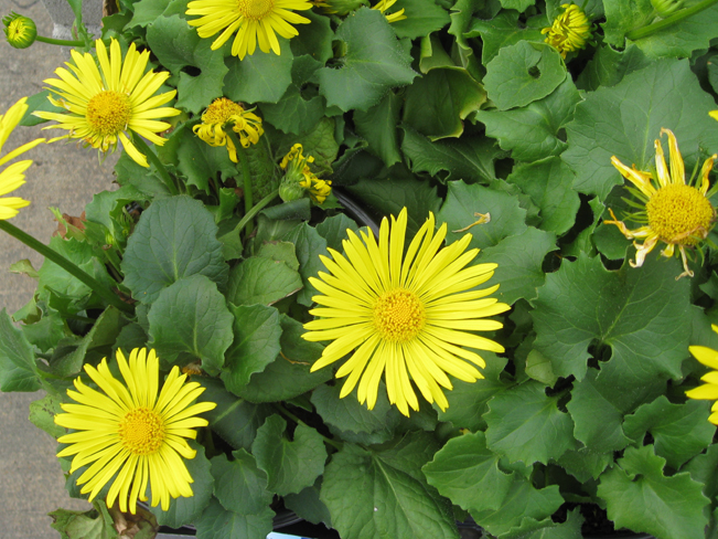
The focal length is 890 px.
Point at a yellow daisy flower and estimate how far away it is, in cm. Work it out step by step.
Pixel: (403, 314)
Opposite edges: (303, 336), (506, 305)
Size in pixels = sqrt((506 - 303)^2 + (336 - 305)^2) = 205 px
Real size: about 5.0 cm
Distance = focal length * real size / size in pixels = 890 * 5.0 / 205 = 21.7 cm
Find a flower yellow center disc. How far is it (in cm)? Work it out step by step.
Pixel: (679, 214)
Opposite edges: (646, 203), (713, 222)
Size in pixels = sqrt((713 - 646)^2 + (222 - 203)^2) = 70 px
Real size: about 1.5 cm
Distance = focal length * real size / size in pixels = 890 * 1.5 / 70 = 19.1 cm
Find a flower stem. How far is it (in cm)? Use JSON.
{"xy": [60, 262], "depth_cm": 20.5}
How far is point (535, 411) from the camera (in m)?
0.225
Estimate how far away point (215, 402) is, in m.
0.237
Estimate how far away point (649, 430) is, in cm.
22.6
